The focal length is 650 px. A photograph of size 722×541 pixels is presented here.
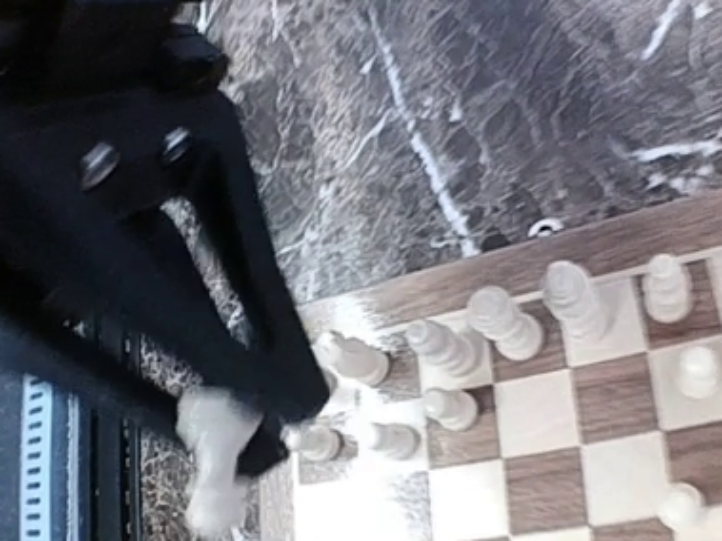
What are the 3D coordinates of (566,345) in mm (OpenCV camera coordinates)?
(79, 28, 240)

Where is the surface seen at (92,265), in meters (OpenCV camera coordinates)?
(-0.048, -0.001, 0.110)

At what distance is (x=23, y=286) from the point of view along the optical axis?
5.40 inches

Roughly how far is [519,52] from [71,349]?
0.895 ft

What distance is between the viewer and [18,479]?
0.40 meters

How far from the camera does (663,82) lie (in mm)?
279

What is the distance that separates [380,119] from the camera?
0.35 m

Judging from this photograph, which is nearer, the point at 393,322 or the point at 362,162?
the point at 393,322

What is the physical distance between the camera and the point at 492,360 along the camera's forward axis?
0.829 feet

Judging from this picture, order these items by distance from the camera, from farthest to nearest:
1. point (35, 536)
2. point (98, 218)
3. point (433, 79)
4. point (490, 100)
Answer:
point (35, 536) > point (433, 79) > point (490, 100) > point (98, 218)

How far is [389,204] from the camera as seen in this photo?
331 millimetres

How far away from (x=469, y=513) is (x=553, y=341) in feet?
0.24

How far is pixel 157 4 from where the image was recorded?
0.13 metres

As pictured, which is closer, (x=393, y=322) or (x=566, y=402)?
(x=566, y=402)

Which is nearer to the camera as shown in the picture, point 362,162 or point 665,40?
point 665,40

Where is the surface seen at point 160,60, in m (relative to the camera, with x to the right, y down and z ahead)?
(-0.045, -0.048, 0.138)

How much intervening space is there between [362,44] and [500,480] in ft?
0.86

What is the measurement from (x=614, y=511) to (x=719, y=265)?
3.87 inches

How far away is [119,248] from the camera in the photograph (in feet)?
0.37

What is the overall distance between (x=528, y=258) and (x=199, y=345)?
0.17 m

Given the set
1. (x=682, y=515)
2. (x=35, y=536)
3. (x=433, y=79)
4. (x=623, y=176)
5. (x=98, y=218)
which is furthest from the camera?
(x=35, y=536)

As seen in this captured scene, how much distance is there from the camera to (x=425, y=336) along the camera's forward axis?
0.23 m

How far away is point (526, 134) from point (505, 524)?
0.591 feet
